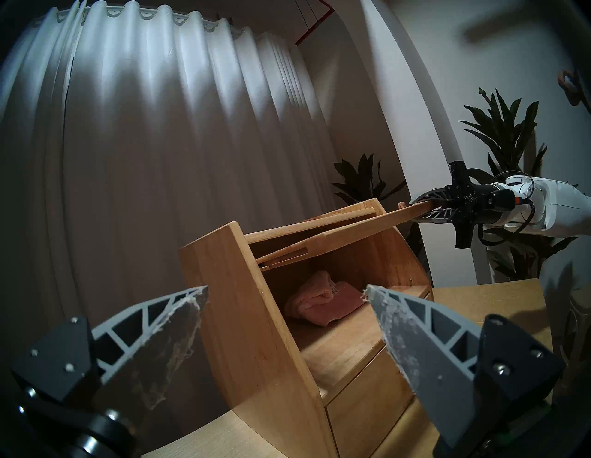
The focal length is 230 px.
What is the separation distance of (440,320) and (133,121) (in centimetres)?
144.7

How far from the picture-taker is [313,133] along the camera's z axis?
1.950 meters

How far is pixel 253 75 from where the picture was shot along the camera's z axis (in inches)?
64.68

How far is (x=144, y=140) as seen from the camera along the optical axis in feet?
3.489

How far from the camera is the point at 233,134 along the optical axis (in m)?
1.434

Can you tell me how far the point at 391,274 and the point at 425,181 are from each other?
2.667ft

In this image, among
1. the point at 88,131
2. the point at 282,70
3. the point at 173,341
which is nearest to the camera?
the point at 173,341

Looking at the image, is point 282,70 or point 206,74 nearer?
point 206,74

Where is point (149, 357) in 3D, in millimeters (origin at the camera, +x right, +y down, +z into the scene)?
(-46, 40, 63)

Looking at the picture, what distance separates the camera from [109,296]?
82.1cm

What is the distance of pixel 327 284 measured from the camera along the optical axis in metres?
0.474

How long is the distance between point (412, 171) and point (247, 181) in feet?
3.163

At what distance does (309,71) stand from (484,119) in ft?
6.138

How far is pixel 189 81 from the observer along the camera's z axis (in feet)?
4.291

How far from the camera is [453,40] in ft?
4.229

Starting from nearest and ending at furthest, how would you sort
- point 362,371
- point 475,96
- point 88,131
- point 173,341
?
point 173,341
point 362,371
point 88,131
point 475,96

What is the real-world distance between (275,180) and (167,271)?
0.894 metres

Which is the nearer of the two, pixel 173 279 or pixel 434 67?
pixel 173 279

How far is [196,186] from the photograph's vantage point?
118.3 cm

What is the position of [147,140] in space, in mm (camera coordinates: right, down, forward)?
(-768, -467, 1074)

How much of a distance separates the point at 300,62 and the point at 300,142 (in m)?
1.115

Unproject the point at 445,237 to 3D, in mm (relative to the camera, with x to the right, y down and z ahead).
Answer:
(766, 39, 1078)

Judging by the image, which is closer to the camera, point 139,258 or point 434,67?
point 139,258
